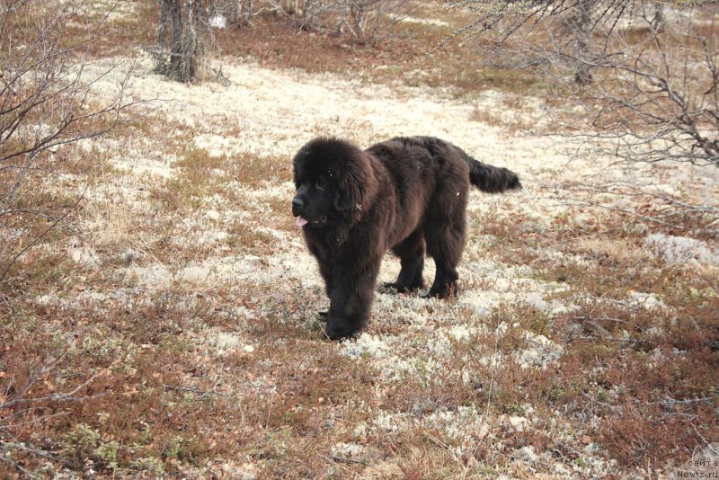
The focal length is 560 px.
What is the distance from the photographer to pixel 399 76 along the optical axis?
25.2 m

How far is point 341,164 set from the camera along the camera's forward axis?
19.4 ft

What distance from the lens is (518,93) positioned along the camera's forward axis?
24.4 m

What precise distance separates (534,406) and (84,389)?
384cm

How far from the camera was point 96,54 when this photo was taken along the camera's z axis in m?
19.4

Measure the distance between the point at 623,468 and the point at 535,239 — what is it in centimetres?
690

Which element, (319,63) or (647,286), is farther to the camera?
(319,63)

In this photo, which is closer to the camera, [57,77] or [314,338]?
[57,77]

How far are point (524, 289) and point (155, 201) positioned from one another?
605cm

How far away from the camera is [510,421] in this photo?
195 inches

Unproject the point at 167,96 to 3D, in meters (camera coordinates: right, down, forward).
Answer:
(-5.59, -4.18, 16.23)

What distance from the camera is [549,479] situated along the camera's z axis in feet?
13.9

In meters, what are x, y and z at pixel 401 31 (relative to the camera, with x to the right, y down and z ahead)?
(2.32, -11.53, 30.86)

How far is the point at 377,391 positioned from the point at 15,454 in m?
2.98

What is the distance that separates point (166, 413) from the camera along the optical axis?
13.9ft

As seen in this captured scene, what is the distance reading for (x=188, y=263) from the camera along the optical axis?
7551 millimetres

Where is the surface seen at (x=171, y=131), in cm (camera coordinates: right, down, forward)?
(-450, -259, 1331)

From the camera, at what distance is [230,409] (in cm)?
454

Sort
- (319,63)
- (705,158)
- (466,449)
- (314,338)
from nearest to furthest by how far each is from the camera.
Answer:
(466,449) → (314,338) → (705,158) → (319,63)

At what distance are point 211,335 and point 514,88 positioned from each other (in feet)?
73.1

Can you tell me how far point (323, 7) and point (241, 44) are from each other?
21.3 m

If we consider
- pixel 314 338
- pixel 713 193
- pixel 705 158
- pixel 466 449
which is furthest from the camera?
pixel 713 193

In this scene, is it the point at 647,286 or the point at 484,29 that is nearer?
the point at 484,29
